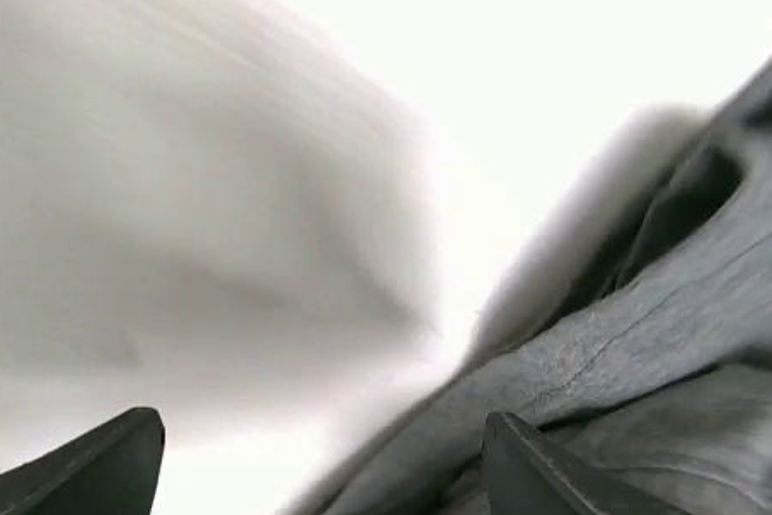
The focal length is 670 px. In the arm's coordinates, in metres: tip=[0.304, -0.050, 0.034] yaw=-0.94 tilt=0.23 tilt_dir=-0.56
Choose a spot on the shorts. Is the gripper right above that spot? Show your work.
Shorts: at (697, 328)
Going straight down, the gripper lands at: (302, 351)
Offset right in the image ≈ 0.089 m
Offset up in the image ≈ 0.012 m
Image right, in the arm's axes = (cos(yaw), sin(yaw)) = (cos(-0.94), sin(-0.94)) = (0.590, -0.808)
Image up, in the arm's axes = (-sin(yaw), cos(yaw)) = (0.808, 0.590)
Move = offset right × image right + offset up × image up = 0.089 × (0.590, -0.808) + 0.012 × (0.808, 0.590) = (0.062, -0.065) m
New position = tip + move = (0.304, -0.050) + (0.062, -0.065) = (0.366, -0.115) m
Length of the move = √(0.062² + (-0.065)²) = 0.090 m
Lined up (within 0.02 m)? 0.090 ≥ 0.02, so no
